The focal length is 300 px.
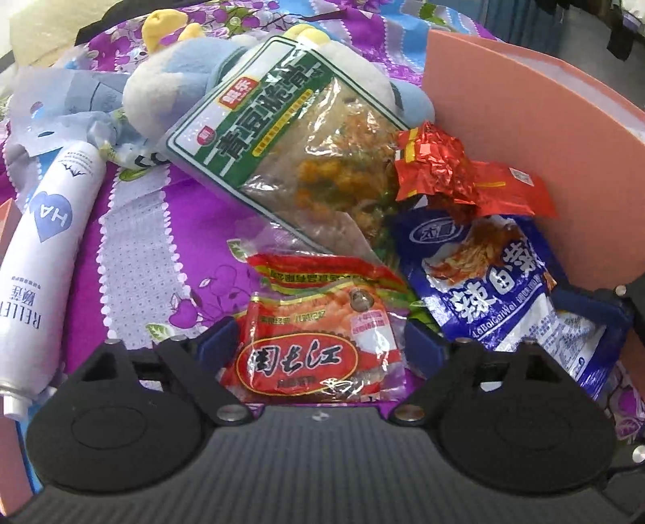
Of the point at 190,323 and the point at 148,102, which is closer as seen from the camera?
the point at 190,323

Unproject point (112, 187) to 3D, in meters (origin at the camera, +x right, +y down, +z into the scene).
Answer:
(-0.195, -0.062, 0.226)

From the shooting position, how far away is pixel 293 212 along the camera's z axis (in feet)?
0.493

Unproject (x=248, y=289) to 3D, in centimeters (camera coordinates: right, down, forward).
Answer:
(-4.1, 2.0, 16.5)

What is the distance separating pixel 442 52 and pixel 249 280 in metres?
0.232

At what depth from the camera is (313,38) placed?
0.535 feet

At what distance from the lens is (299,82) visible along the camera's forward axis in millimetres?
153

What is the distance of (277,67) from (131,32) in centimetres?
36.6

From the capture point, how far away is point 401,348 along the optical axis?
0.136 m

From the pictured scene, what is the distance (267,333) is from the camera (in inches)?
5.37

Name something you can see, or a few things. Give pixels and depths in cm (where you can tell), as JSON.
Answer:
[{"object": "pink box", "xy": [524, 133], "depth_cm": 16.1}, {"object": "large green-labelled clear bag", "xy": [290, 153]}, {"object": "red snack packet", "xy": [315, 355], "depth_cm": 13.1}, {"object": "bedspread", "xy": [161, 250], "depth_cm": 18.1}, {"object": "crumpled red foil packet", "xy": [452, 173], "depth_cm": 14.4}, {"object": "white spray can", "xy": [44, 258]}]

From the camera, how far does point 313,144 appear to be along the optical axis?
15.2 centimetres

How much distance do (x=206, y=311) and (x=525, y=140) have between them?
0.232 m

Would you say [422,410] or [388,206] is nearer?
[422,410]

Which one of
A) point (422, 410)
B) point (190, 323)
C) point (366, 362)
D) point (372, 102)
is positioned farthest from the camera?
point (372, 102)

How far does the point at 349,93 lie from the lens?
16.4 cm

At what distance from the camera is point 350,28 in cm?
41.9

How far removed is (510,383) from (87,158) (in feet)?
1.028
